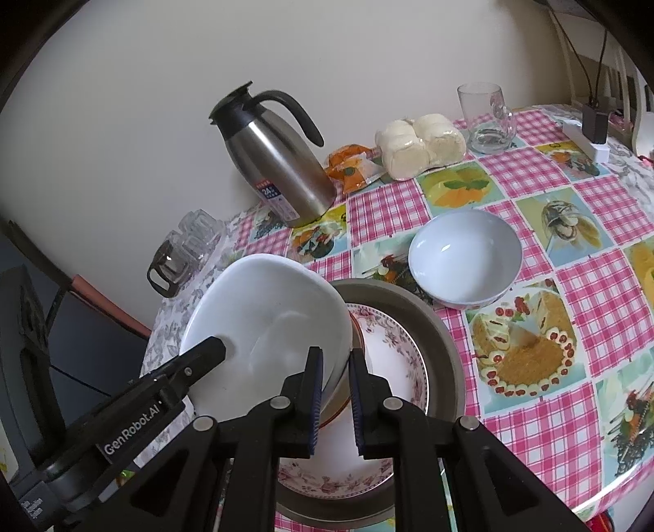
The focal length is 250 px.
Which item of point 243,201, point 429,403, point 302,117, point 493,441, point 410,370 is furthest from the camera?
point 243,201

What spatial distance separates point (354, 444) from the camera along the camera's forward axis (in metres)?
0.184

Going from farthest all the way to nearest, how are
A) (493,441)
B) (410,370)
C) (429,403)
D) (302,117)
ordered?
(302,117)
(410,370)
(429,403)
(493,441)

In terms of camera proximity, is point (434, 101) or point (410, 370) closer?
point (410, 370)

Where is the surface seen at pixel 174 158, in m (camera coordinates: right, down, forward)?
(-0.427, -0.354, 0.515)

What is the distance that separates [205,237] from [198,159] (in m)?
0.216

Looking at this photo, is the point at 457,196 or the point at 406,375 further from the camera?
the point at 457,196

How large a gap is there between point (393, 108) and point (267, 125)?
0.296m

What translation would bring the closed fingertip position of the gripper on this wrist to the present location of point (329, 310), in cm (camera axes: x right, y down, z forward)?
(-0.2, -2.4, 0.7)

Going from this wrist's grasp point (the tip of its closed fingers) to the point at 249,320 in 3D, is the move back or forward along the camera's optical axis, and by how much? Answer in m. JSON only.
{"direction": "forward", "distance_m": 0.048}

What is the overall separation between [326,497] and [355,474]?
3.0cm

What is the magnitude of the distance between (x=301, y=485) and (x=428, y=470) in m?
0.175

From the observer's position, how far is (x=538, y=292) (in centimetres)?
19.6

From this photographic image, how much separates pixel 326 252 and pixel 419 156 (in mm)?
217

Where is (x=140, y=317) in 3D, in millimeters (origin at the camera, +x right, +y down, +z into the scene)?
(-1184, 178, 1222)

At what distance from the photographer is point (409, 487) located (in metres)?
0.043

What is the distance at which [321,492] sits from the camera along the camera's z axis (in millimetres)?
153

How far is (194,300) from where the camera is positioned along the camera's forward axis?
20.88 inches

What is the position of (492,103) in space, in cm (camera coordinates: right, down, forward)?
(24.6, -28.3, 24.6)

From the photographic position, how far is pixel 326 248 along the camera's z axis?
15.34 inches

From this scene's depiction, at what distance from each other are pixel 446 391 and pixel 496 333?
9.8cm

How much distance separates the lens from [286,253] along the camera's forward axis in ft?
1.408

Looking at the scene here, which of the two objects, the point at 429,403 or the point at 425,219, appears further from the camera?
the point at 425,219

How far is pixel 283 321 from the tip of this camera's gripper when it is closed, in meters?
0.063

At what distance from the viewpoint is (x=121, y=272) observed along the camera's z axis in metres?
0.888

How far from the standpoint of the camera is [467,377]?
19.9cm

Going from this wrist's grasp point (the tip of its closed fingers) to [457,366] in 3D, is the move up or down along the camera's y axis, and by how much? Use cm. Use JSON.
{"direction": "down", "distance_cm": 1.9}
